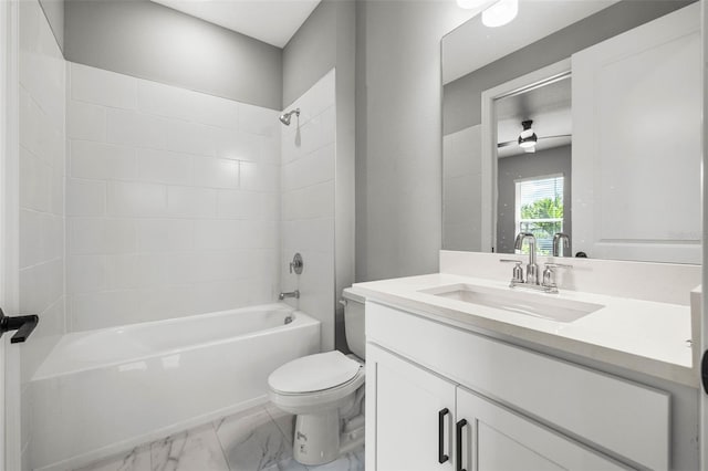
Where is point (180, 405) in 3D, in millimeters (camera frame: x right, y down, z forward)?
(-924, 906, 1672)

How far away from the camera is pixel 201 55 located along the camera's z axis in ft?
7.63

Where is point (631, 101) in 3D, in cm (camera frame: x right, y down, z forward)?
(82, -40, 93)

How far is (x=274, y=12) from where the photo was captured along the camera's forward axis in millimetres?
2234

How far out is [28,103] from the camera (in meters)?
1.25

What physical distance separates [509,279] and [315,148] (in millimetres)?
1518

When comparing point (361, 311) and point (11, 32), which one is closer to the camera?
point (11, 32)

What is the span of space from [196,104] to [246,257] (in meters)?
1.19

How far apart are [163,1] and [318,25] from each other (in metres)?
1.06

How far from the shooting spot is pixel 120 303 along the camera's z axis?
203 cm

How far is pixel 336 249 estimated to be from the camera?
6.60 feet

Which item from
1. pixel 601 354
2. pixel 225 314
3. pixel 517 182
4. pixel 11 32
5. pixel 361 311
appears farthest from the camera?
pixel 225 314

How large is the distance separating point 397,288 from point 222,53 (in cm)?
236

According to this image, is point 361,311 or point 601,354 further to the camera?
point 361,311

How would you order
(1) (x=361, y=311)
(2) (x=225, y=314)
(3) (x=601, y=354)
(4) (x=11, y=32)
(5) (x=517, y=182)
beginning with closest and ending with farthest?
1. (3) (x=601, y=354)
2. (4) (x=11, y=32)
3. (5) (x=517, y=182)
4. (1) (x=361, y=311)
5. (2) (x=225, y=314)

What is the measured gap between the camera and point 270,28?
2406mm

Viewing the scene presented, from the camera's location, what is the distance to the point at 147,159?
2.12 m

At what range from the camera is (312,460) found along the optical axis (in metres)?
1.47

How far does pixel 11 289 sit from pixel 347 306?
137cm

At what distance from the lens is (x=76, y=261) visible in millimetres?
1896

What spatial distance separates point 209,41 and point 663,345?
2928 millimetres

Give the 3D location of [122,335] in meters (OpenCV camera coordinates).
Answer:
(-1.46, 0.63, 1.97)

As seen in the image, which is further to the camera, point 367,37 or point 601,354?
point 367,37
